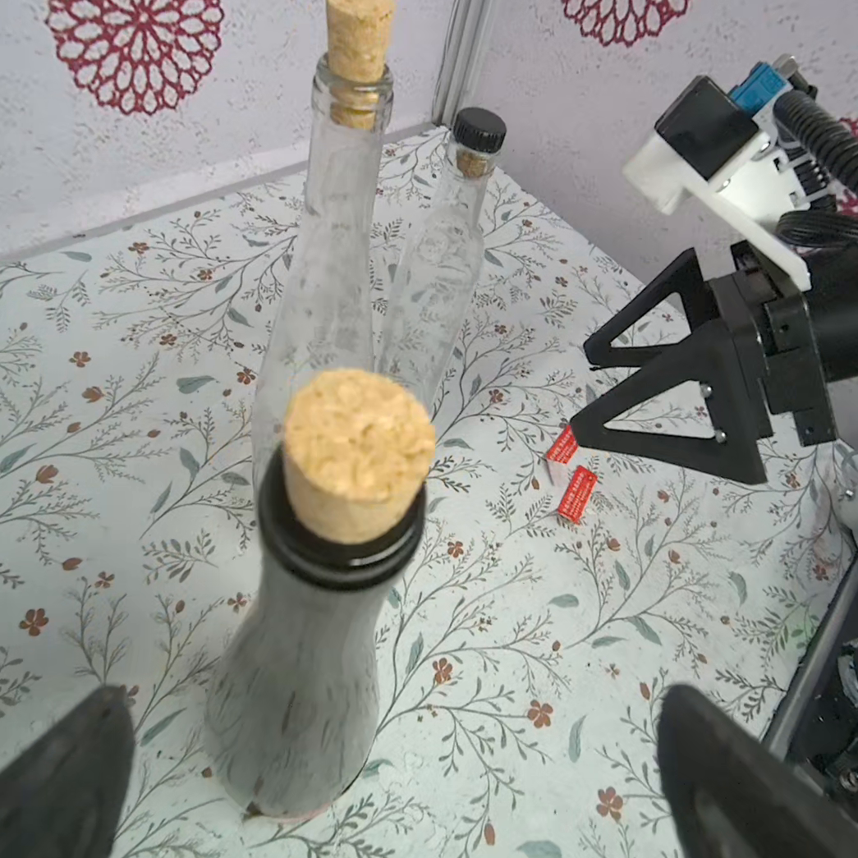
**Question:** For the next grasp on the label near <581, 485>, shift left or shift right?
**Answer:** The answer is right.

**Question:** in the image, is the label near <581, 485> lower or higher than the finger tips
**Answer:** In the image, the label near <581, 485> appears higher than the finger tips.

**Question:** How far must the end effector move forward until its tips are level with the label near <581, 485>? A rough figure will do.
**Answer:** Looks like 14 inches.

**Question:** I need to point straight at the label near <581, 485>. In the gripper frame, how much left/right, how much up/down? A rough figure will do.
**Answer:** Go 6 inches to the right and 8 inches down.

